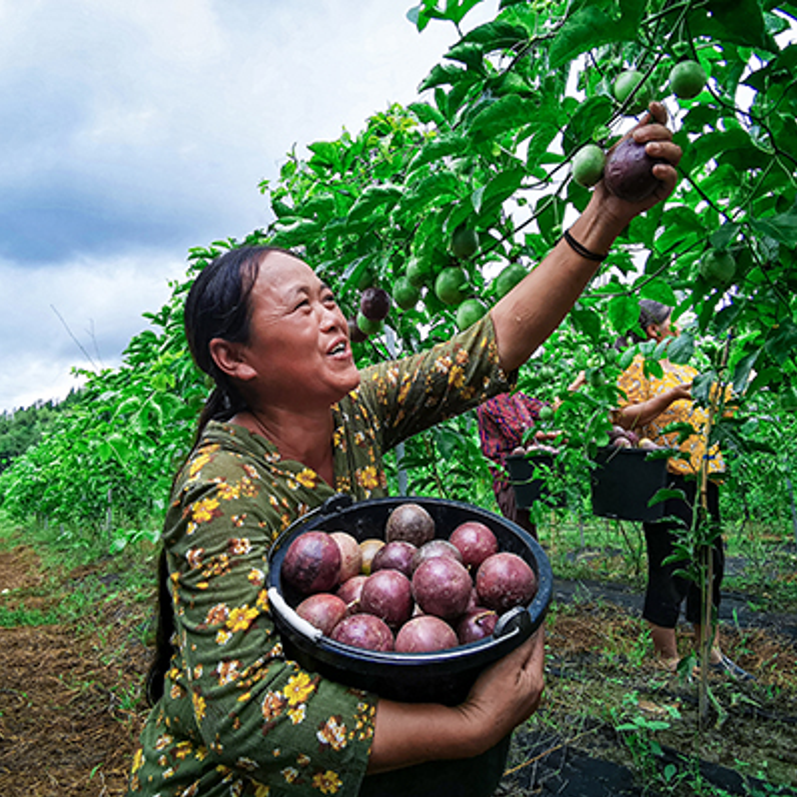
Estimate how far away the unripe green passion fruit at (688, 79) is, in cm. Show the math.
Opposite edges: (688, 59), (688, 99)
Real span: about 6.6 cm
Span in the image = 99 - 59 = 40 px
Focal length: about 620 px
Depth = focal length * real span / span in the image = 620 * 6.6 / 40 = 102.3 cm
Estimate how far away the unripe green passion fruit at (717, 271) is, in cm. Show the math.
Opposite edges: (717, 250), (717, 288)
Real span: about 7.5 cm
Span in the image = 288 - 250 = 38 px
Depth = focal length * real span / span in the image = 620 * 7.5 / 38 = 122.4 cm
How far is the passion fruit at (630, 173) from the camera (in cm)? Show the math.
Opposite edges: (630, 137), (630, 202)
Real span: about 11.4 cm
Span in the image = 202 - 137 = 65 px
Depth = focal length * real span / span in the image = 620 * 11.4 / 65 = 108.7 cm
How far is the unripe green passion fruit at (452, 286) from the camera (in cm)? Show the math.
Opposite edges: (450, 266), (450, 305)
Real span: about 9.5 cm
Span in the image = 305 - 266 = 39 px
Depth = focal length * real span / span in the image = 620 * 9.5 / 39 = 151.0 cm
